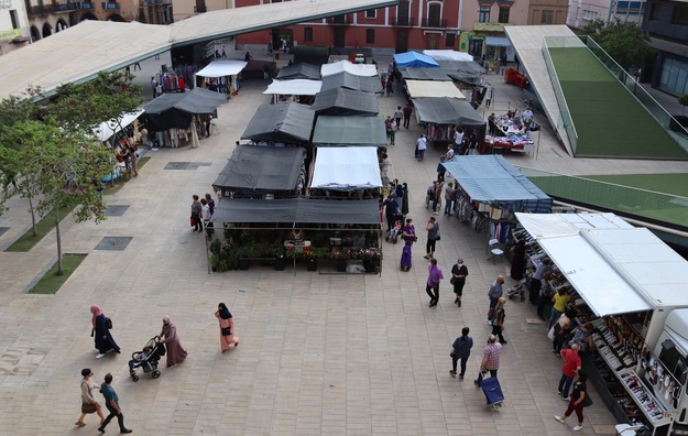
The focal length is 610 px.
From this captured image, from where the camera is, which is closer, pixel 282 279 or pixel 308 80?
pixel 282 279

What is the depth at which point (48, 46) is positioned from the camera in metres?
34.0

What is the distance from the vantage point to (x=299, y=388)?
12.0 m

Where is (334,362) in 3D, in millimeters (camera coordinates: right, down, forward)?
(-209, 3048, 12788)

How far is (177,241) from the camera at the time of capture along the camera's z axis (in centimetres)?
1825

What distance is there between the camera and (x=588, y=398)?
11152 mm

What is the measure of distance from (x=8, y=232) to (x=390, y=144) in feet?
53.7

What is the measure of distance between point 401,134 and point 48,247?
58.4 feet

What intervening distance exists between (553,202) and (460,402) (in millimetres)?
8392

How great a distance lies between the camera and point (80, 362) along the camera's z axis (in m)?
12.7

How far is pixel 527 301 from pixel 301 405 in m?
6.90

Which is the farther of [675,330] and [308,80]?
[308,80]

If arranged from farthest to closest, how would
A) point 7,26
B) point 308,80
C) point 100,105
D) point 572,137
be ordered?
1. point 7,26
2. point 308,80
3. point 572,137
4. point 100,105

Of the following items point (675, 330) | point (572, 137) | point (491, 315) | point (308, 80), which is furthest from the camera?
point (308, 80)

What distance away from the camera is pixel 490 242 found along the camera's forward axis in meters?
17.4

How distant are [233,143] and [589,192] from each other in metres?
16.1

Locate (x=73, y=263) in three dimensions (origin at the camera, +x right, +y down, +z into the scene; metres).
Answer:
(-7.49, 1.26, 16.77)

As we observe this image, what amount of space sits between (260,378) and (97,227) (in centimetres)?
952

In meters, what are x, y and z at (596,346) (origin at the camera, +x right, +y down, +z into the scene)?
(5.13, 2.61, 12.38)

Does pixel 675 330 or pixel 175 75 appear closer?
pixel 675 330

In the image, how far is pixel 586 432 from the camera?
10994mm

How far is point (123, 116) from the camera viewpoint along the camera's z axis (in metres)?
24.7

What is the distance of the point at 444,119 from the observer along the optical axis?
26.9 m
